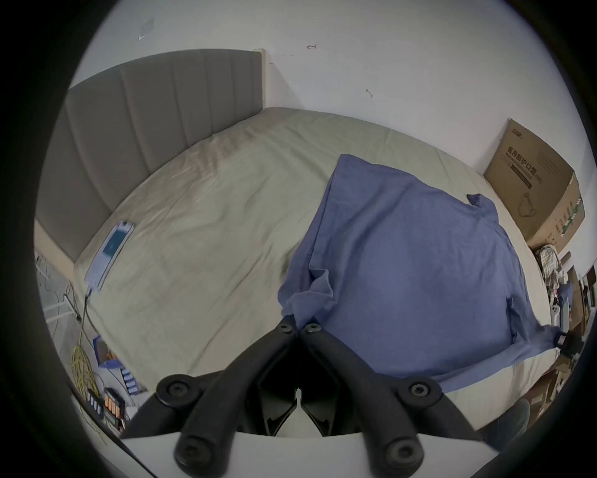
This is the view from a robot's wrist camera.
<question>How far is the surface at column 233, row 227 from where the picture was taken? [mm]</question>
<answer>259 millimeters</answer>
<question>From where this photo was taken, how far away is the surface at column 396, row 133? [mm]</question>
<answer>708 millimeters</answer>
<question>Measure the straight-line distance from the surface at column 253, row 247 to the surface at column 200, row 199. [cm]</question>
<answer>16.2 centimeters</answer>
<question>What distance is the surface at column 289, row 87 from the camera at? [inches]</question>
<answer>30.2 inches</answer>
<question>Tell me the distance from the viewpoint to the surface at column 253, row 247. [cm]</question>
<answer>23.8 centimeters</answer>
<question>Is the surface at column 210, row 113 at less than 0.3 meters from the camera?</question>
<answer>no</answer>
